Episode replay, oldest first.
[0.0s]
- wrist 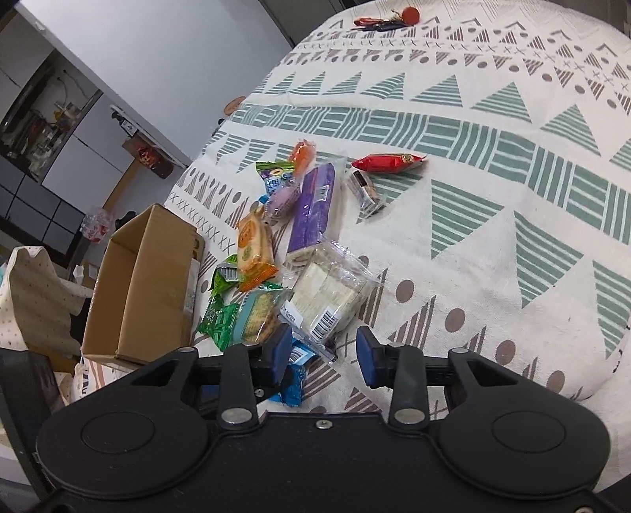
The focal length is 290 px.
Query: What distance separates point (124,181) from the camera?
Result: 2.091 metres
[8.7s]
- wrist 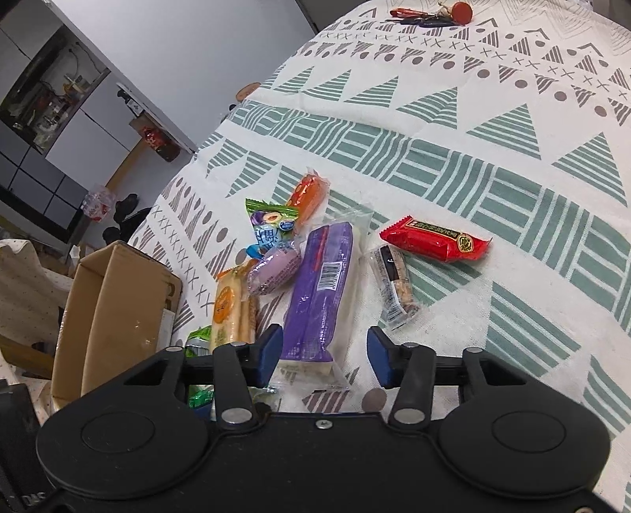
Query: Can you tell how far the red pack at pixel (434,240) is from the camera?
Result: 0.179 metres
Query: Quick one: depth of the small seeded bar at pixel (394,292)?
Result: 0.179 metres
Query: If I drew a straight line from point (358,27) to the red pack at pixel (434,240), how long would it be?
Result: 0.478 metres
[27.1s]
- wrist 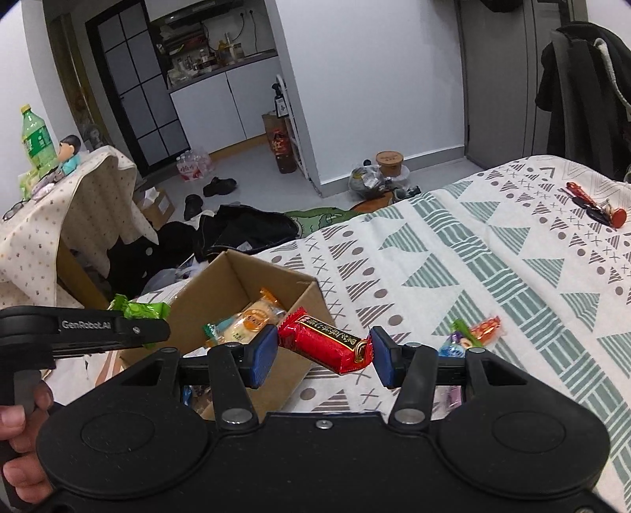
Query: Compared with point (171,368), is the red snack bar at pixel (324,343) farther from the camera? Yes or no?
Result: yes
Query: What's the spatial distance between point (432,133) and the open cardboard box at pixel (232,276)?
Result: 1.486 metres
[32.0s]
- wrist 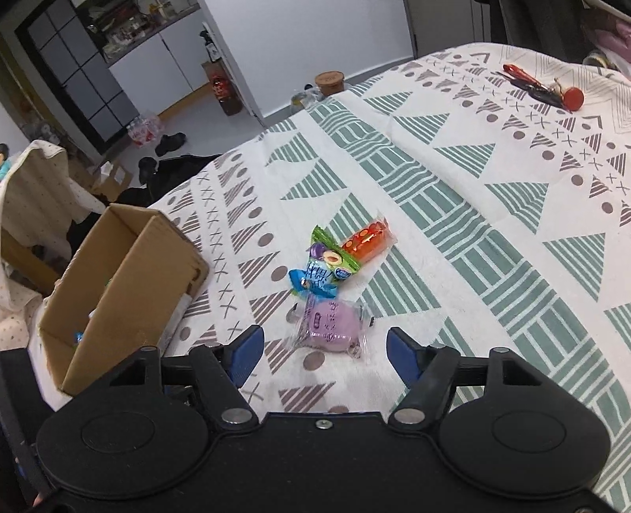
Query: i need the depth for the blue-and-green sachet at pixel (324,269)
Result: 0.238 metres
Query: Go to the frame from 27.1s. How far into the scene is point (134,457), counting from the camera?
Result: 0.036 metres
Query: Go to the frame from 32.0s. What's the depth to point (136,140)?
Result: 1.843 metres
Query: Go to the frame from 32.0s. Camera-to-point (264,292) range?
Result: 0.273 metres
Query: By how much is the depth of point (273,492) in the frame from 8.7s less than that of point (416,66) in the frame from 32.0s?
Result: 0.389 metres
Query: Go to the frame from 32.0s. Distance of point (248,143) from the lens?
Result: 0.444 metres
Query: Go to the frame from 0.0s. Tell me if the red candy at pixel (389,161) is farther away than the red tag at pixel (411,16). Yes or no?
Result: no
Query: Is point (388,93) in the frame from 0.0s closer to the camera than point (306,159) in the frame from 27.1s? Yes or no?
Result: yes
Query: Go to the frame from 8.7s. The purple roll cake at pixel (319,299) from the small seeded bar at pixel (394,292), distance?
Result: 0.049 metres
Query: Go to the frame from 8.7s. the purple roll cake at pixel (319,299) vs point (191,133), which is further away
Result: point (191,133)
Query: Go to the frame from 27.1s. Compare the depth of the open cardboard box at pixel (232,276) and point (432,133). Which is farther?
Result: point (432,133)
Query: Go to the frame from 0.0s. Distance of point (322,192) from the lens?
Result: 0.289 metres
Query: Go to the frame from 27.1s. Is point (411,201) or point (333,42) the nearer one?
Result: point (411,201)
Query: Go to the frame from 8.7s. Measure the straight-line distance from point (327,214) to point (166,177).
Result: 1.640 metres
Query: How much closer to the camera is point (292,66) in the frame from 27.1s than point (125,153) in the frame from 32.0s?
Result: 0.910 metres
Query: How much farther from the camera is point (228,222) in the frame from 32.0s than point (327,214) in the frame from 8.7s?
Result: 0.087 metres
